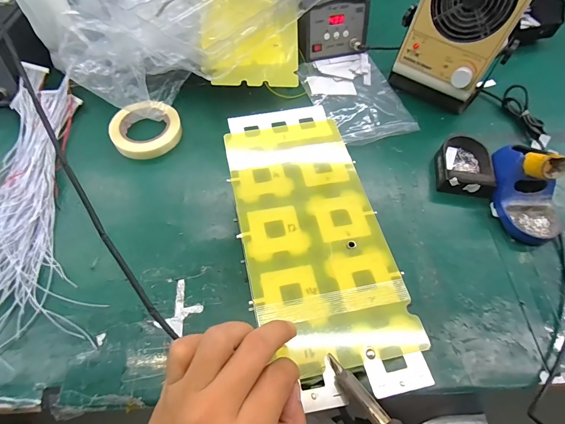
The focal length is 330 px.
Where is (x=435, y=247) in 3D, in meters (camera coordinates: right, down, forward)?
(0.216, 0.051, 0.483)

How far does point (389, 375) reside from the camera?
0.883 ft

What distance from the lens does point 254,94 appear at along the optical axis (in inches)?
24.97

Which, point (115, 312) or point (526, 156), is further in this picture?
point (526, 156)

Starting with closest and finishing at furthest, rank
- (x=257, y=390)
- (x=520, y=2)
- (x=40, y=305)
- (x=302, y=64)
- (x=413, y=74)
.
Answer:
(x=257, y=390)
(x=40, y=305)
(x=520, y=2)
(x=413, y=74)
(x=302, y=64)

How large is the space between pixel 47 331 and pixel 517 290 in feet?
2.004

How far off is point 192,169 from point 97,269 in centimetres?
21.5

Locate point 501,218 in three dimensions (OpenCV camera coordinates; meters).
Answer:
(0.322, 0.011, 0.507)

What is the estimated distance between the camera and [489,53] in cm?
52.3

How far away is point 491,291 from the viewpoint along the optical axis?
45.6cm

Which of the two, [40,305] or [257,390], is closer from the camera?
[257,390]

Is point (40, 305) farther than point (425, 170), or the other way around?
point (425, 170)

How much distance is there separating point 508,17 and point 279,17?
0.332m

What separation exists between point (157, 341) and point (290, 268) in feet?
0.712

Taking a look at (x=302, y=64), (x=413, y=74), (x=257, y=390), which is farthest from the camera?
(x=302, y=64)

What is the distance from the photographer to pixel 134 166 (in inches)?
21.53

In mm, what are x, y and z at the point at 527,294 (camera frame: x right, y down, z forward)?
(324, 109, 454)

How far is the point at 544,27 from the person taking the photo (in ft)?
2.298

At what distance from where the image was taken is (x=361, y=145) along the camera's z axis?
0.563m

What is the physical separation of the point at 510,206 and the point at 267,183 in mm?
381

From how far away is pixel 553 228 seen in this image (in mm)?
502

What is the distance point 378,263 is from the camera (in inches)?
12.71

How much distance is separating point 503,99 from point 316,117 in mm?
420
